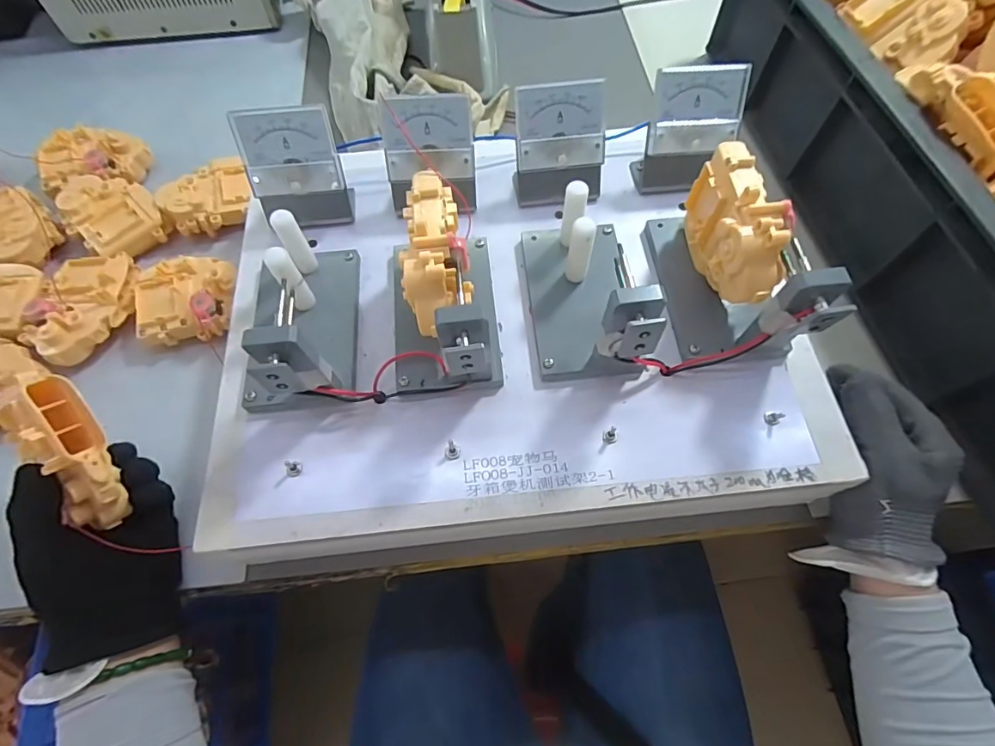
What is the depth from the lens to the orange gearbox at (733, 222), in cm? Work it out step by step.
Edges: (739, 141), (739, 303)
Physical size parallel to the image plane ≈ 10.3 cm
Size in pixels = 303 - 141 = 162 px
Focal length ≈ 480 px
Depth = focal length · physical size / size in pixels = 480 · 10.3 / 162 = 30.5 cm
